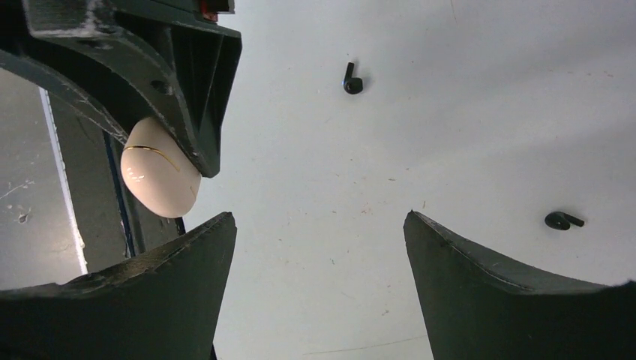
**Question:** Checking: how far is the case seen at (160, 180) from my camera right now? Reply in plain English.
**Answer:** Roughly 149 mm.

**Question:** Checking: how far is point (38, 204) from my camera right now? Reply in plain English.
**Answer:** Roughly 362 mm.

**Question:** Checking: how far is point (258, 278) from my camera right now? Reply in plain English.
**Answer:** Roughly 328 mm.

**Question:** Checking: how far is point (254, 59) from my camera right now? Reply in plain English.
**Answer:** Roughly 322 mm.

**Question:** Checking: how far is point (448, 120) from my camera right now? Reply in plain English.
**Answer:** Roughly 294 mm.

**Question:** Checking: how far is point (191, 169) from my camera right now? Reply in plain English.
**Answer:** Roughly 168 mm.

